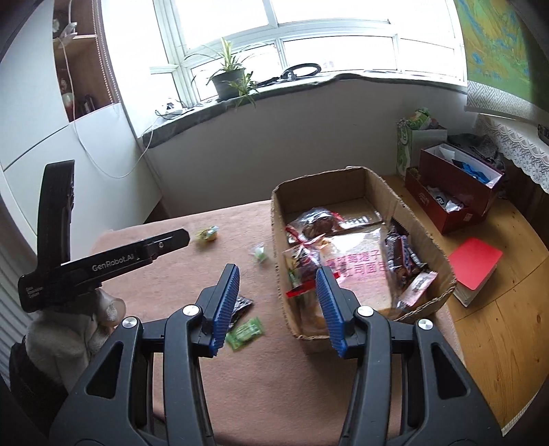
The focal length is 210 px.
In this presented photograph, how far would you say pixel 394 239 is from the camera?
21.0 cm

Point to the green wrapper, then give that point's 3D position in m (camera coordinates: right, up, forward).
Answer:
(245, 333), at (-0.034, -0.135, 0.218)

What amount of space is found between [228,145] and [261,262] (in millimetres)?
613

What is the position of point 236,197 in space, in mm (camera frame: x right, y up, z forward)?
(-174, 86, 937)

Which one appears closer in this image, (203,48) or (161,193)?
(161,193)

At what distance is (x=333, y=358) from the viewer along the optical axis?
0.582ft

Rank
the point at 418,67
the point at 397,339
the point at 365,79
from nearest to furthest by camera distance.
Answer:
the point at 397,339
the point at 365,79
the point at 418,67

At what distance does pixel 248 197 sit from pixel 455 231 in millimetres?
839

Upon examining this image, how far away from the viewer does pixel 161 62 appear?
999mm

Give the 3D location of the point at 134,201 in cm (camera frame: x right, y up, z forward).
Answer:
(-58.6, 6.3, 74.1)

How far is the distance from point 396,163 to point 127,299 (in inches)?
40.93

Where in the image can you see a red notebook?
(475, 262)

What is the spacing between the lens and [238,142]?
780mm

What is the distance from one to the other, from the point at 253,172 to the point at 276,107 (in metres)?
0.286

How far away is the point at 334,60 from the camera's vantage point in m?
1.155

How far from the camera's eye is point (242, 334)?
21.7 cm

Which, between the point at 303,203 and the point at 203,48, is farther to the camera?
the point at 203,48

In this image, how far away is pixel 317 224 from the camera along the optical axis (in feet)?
0.971

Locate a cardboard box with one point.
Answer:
[377, 182]

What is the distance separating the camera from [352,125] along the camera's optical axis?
728 mm
